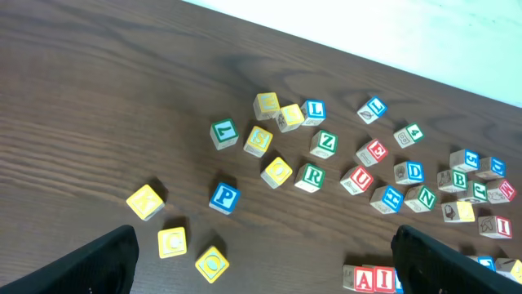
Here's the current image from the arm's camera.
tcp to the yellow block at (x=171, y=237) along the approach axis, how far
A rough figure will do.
16 centimetres.
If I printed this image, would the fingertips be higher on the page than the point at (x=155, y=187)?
No.
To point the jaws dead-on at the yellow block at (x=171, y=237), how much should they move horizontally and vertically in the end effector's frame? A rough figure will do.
Left by 11 centimetres / down by 16 centimetres.
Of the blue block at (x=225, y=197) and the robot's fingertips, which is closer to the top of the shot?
The blue block at (x=225, y=197).
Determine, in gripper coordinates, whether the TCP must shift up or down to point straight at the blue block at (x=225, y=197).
Down.
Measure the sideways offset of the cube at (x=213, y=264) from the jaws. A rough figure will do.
Left by 6 centimetres.
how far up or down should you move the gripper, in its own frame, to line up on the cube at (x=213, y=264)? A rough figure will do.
Down by 19 centimetres.
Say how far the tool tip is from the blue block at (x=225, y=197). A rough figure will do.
25 centimetres.
